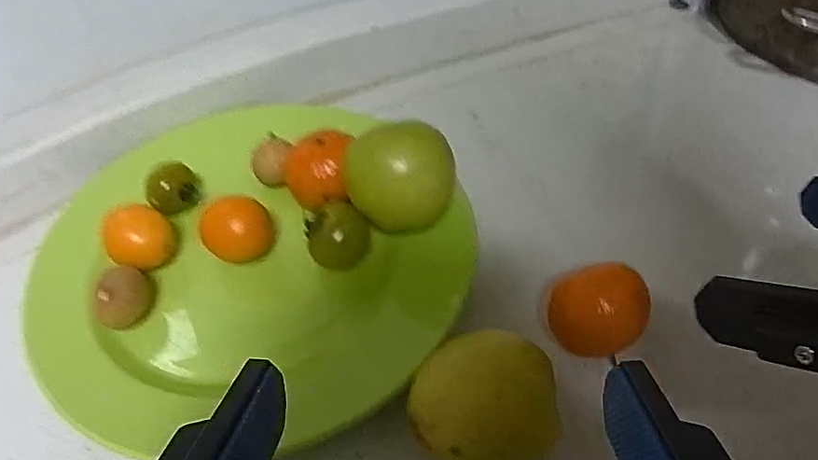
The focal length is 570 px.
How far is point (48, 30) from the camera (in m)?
0.248
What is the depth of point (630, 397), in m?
0.100
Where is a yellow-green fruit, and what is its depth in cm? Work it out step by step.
Location: (484, 406)
Edges: (408, 411), (555, 394)
Apparent size = √((555 − 408)² + (411 − 394)²) = 148 px
Physical size ≈ 4.7 cm
Depth = focal length × physical size ÷ apparent size = 570 × 4.7 ÷ 148 = 18.1 cm
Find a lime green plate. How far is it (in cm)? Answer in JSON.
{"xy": [349, 335], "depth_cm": 22.3}
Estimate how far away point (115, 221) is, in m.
0.236
